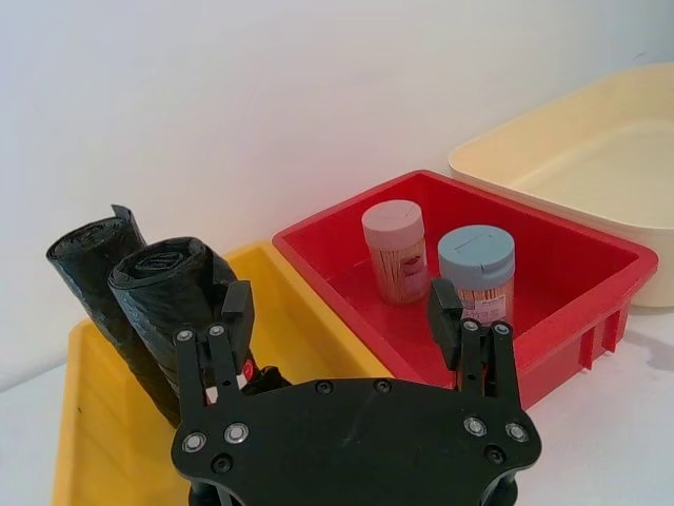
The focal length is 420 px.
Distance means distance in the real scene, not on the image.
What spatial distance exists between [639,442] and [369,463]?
233 mm

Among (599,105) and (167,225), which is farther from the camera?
(599,105)

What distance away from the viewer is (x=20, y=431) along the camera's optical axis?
33.2 centimetres

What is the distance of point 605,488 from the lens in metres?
0.225

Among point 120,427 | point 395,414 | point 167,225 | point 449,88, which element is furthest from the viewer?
point 449,88

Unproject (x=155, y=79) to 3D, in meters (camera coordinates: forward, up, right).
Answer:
(0.353, 0.150, -0.155)

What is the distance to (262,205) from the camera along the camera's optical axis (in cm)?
44.3

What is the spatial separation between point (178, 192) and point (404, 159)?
0.274m

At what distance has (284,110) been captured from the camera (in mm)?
421

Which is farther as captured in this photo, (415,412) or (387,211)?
(387,211)

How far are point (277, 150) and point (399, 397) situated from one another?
14.19 inches

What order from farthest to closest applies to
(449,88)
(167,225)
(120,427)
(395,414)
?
1. (449,88)
2. (167,225)
3. (120,427)
4. (395,414)

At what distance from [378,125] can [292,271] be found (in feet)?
0.790

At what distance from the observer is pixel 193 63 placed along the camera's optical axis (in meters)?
0.364

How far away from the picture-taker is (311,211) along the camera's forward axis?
475 mm

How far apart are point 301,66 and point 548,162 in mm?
354

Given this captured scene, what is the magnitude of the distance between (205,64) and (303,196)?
0.163 m

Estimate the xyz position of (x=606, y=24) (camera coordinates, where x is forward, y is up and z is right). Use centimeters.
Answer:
(62.2, 34.8, 40.9)

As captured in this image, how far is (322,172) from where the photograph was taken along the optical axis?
0.467 meters

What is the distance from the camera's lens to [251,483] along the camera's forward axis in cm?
9.3

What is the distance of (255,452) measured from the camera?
0.099m

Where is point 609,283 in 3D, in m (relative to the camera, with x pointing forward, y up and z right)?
(0.251, -0.017, 0.167)
